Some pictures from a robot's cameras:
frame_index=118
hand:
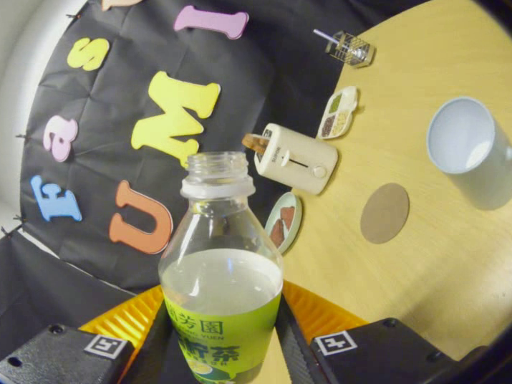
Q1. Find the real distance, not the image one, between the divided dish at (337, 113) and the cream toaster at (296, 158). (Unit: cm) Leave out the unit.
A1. 22.7

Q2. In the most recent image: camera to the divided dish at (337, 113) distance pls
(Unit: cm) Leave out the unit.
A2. 56.9

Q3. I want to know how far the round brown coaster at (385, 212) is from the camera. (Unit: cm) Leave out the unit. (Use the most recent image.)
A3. 31.8

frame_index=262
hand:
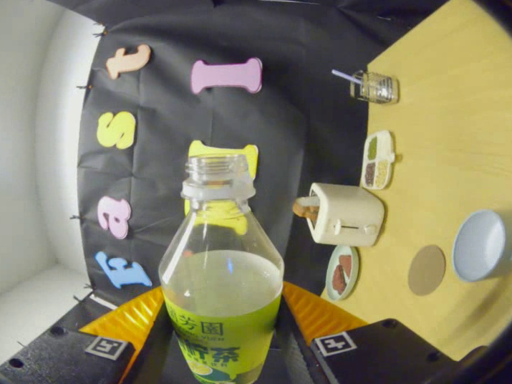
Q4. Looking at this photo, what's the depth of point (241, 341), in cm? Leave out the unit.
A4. 9.3

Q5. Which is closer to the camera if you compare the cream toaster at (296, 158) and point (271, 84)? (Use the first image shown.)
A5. cream toaster at (296, 158)

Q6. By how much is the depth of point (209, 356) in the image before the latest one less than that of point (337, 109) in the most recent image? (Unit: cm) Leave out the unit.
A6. 64.3

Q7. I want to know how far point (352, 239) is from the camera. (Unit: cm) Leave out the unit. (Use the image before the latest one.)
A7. 37.9

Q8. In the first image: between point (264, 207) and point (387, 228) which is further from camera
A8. point (264, 207)

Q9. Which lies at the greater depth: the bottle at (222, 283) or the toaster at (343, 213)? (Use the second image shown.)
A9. toaster

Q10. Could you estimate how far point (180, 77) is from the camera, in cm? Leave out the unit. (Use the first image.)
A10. 72.0

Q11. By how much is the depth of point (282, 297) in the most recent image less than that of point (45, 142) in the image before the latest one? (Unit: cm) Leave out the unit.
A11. 62.8

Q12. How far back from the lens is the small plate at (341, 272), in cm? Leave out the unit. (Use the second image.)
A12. 67.4

